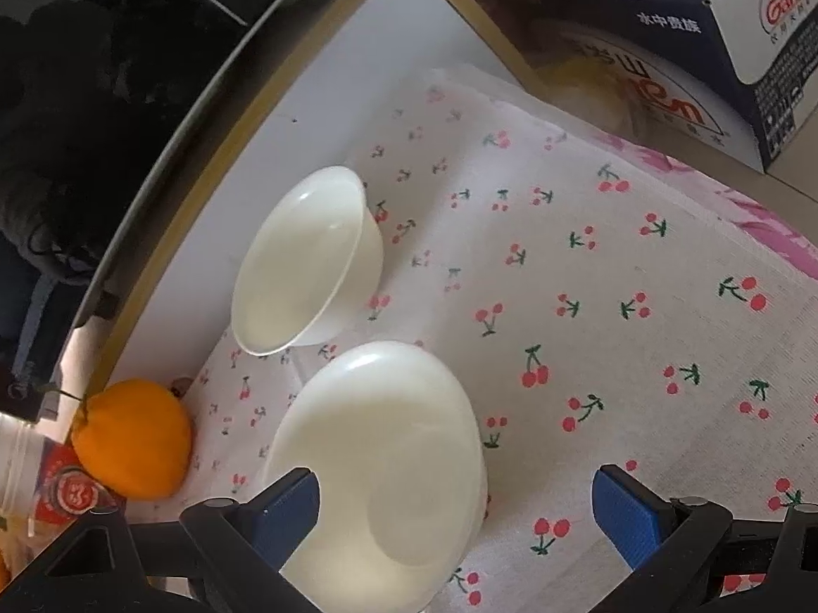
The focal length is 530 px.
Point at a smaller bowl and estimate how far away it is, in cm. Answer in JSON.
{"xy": [307, 260], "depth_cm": 32.3}
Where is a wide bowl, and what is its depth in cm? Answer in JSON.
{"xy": [384, 467], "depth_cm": 24.5}
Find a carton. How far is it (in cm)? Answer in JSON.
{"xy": [757, 47], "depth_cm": 36.2}
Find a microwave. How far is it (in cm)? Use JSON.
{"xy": [67, 74], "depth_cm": 21.5}
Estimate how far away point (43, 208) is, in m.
0.25
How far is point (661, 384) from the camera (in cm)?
18.0
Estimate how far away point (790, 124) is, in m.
0.46
